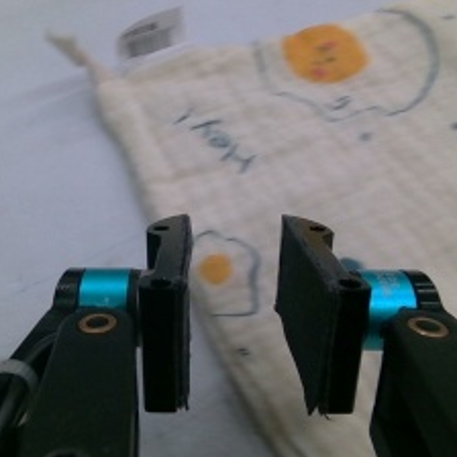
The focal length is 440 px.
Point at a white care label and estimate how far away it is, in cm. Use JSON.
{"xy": [158, 33], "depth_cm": 20.2}
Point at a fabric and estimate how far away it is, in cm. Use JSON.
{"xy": [413, 125], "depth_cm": 16.8}
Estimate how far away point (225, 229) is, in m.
0.146
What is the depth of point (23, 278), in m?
0.138
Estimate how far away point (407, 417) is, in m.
0.066
